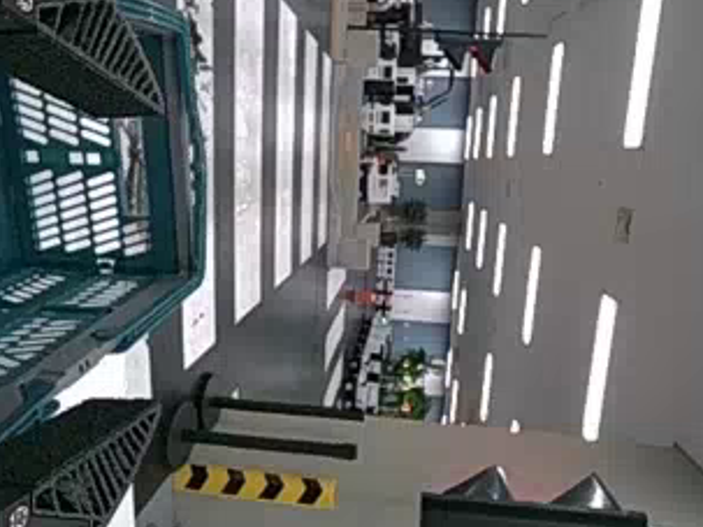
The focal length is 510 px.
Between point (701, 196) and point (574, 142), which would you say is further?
point (574, 142)

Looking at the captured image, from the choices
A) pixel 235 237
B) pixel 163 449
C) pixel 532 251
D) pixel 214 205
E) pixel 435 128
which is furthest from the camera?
pixel 435 128

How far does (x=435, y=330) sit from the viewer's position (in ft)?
45.024

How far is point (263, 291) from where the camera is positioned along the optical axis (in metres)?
3.810

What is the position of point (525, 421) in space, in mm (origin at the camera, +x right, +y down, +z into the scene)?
(2127, 1935, 6185)

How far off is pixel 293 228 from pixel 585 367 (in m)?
2.873

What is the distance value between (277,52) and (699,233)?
299.4 centimetres

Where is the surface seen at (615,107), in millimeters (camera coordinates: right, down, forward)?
(2170, -1281, 4110)

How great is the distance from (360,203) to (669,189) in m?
6.523

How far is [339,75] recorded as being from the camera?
6353 millimetres

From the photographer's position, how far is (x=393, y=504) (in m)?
2.340

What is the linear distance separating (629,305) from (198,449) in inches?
120.21

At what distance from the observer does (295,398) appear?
527.5cm

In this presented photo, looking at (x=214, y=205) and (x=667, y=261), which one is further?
(x=667, y=261)

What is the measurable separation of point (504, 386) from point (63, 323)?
7.742 metres

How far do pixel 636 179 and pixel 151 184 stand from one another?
3990 mm

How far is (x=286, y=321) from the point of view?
15.181 feet

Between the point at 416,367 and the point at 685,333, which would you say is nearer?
the point at 685,333

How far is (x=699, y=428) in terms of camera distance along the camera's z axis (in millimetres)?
2718

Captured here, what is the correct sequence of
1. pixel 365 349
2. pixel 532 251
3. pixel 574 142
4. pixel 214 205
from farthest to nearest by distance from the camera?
pixel 365 349 → pixel 532 251 → pixel 574 142 → pixel 214 205

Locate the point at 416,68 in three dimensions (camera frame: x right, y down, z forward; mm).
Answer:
(1232, -3728, 9550)

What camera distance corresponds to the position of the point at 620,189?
3.938 m

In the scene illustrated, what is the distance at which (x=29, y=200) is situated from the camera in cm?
40.1
